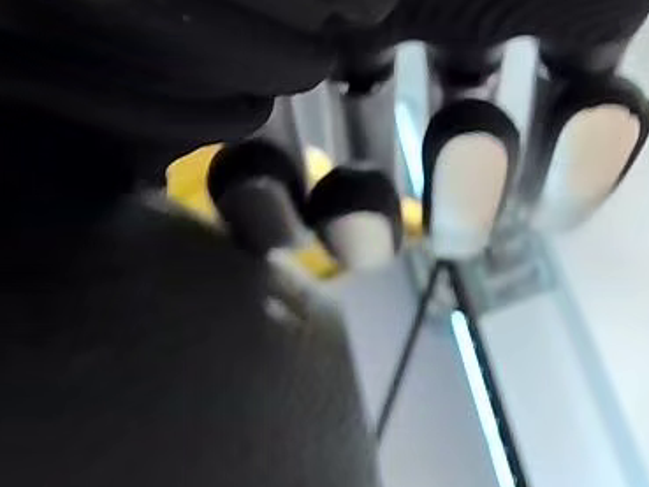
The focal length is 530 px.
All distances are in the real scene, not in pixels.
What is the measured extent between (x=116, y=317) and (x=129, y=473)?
20 mm

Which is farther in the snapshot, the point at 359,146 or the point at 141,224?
the point at 359,146

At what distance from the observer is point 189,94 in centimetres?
6.6

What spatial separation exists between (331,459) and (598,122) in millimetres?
79

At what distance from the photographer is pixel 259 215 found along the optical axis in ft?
0.322

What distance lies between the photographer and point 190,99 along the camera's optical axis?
0.222ft

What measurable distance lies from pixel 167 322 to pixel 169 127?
28 millimetres

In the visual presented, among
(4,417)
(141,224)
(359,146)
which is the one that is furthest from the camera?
(359,146)

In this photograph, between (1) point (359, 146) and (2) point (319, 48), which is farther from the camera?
(1) point (359, 146)

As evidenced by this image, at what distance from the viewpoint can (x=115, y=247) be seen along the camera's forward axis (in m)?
0.071

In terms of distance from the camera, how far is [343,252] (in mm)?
114

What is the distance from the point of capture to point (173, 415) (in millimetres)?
76

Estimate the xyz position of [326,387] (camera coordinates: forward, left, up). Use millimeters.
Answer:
(104, -1, -28)

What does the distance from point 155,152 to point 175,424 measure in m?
0.037

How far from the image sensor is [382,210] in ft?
0.352

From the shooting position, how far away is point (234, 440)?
84mm

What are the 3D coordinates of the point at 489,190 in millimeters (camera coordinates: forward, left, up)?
(105, -33, 11)

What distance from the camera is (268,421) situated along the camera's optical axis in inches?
3.54

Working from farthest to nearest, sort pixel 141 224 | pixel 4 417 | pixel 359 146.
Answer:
pixel 359 146 > pixel 141 224 > pixel 4 417

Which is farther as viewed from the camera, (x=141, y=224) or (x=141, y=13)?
(x=141, y=224)

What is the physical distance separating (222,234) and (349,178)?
3.0 cm

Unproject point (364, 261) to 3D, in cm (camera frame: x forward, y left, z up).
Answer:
(11.5, -0.9, -0.4)

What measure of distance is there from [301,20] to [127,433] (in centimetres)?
5.5
